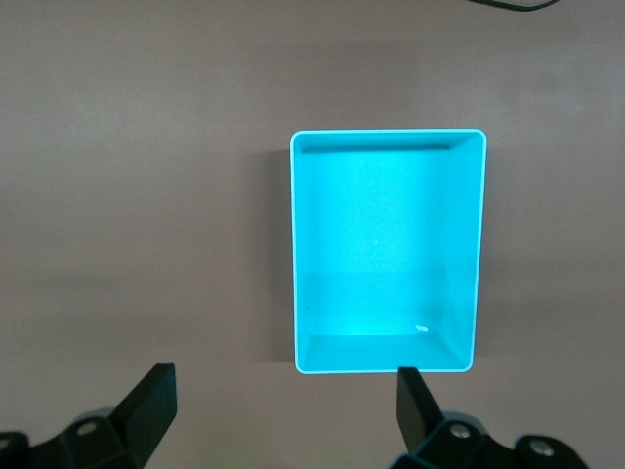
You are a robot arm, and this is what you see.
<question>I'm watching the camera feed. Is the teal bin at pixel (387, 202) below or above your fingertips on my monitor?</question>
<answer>In the picture, the teal bin at pixel (387, 202) is above the fingertips.</answer>
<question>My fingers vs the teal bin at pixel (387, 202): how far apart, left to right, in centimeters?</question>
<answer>Approximately 12.2 centimeters right.</answer>
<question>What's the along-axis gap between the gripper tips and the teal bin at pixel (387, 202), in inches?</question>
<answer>16.1 inches in the pointing direction.</answer>
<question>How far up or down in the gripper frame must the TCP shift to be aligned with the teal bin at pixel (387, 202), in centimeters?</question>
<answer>It's 6.2 centimeters up.</answer>
